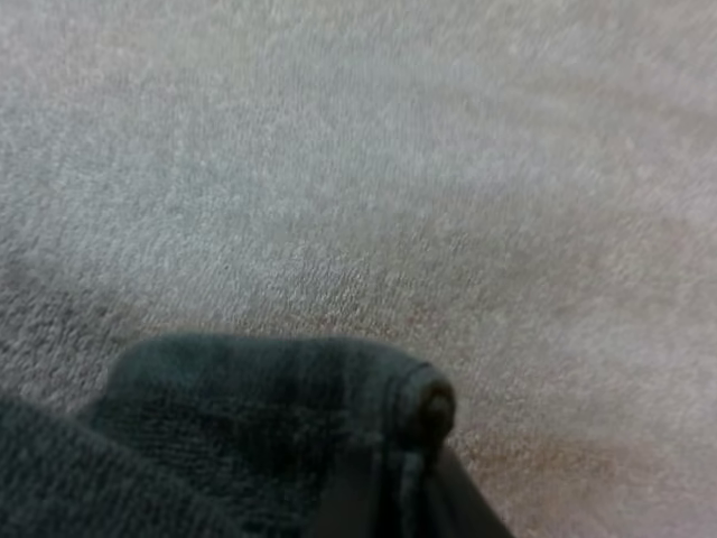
- the point at column 328, row 202 observed depth: 32 centimeters
- range to the point at column 689, row 176: 34 centimeters
- camera-to-point at column 575, row 483 distance: 29 centimeters
- camera-to-point at column 641, row 177 distance: 34 centimeters
- sensor-to-point at column 22, row 92 distance: 32 centimeters
- the point at column 22, row 92 to the point at column 328, row 202 straight line: 15 centimeters
- the point at column 641, row 177–the point at column 202, row 89 distance: 22 centimeters
- distance camera to the point at column 514, row 266: 32 centimeters
